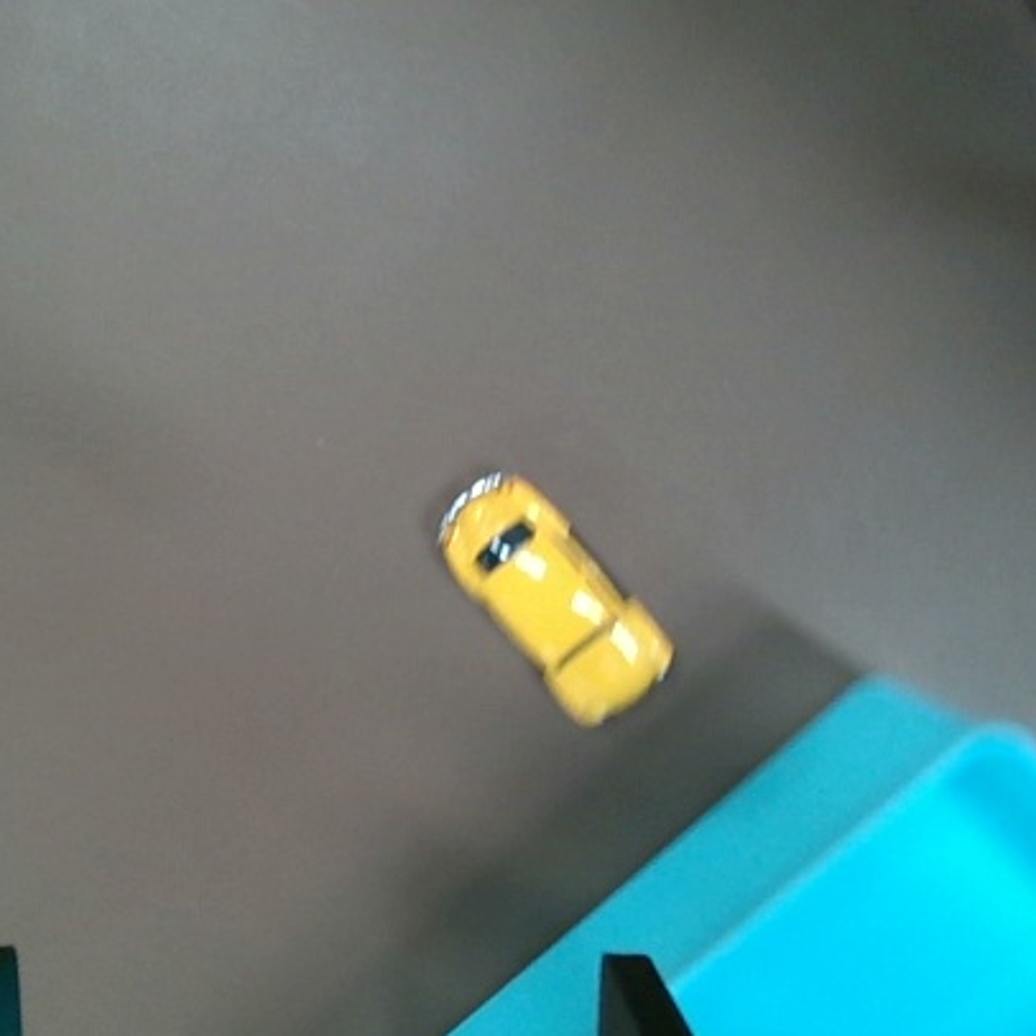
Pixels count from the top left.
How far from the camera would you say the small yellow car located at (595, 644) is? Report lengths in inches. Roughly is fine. Roughly 16 inches from the viewpoint.
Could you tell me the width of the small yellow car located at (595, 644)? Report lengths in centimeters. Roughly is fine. Somewhere near 4 centimeters.
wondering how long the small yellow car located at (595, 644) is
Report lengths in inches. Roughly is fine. Probably 4 inches.
